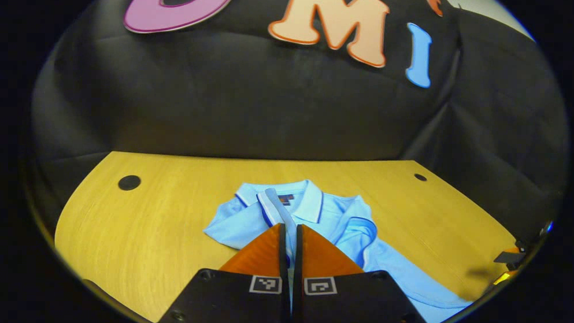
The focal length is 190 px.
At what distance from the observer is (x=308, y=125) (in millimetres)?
423

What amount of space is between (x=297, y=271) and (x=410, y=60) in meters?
0.639

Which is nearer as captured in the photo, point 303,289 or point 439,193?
point 303,289

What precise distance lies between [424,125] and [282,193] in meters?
0.608

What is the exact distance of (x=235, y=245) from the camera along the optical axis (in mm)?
208

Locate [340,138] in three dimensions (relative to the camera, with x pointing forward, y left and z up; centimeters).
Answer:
(46.8, -14.0, 6.9)

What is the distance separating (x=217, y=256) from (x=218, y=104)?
30.7 centimetres

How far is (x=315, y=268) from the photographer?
83 mm

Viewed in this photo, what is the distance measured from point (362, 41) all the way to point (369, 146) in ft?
1.117

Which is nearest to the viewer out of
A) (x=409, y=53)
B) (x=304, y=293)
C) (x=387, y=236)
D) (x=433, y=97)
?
(x=304, y=293)

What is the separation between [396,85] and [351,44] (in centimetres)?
20.2

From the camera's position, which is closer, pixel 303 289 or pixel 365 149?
pixel 303 289

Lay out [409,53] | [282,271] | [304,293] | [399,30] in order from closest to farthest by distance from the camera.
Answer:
1. [304,293]
2. [282,271]
3. [399,30]
4. [409,53]

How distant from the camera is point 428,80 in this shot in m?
0.447

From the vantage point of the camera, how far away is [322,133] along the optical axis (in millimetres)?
445

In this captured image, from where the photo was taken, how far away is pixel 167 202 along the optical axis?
0.839 ft

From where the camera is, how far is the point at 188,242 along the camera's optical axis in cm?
20.1

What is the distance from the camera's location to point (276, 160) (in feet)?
1.480

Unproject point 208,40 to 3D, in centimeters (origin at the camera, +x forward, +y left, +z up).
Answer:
(26.0, 15.6, 26.1)

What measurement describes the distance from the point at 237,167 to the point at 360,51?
0.431 metres

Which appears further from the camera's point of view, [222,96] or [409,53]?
[409,53]

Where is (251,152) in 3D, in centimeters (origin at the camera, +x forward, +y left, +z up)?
(42.2, 8.2, 2.4)

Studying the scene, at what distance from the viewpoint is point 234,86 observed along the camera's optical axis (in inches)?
13.02
